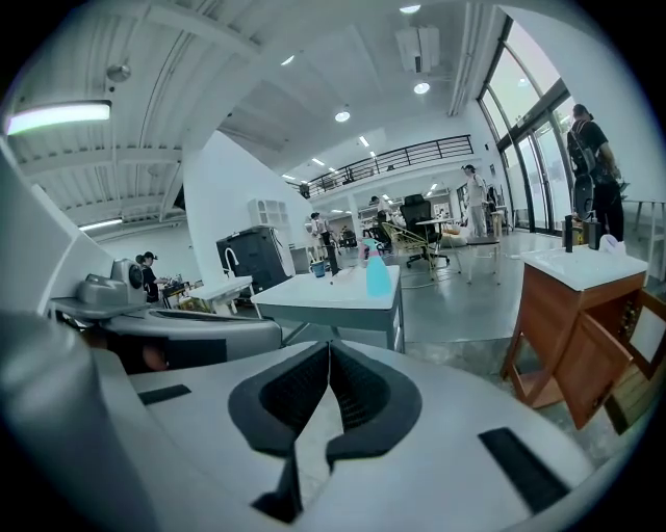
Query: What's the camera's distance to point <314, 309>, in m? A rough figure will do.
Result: 0.6 m, roughly.
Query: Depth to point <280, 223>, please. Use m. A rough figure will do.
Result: It's about 3.6 m away.
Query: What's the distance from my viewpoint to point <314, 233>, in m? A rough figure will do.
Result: Around 4.6 m.
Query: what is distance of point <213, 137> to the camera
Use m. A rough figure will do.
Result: It's 2.2 m away.
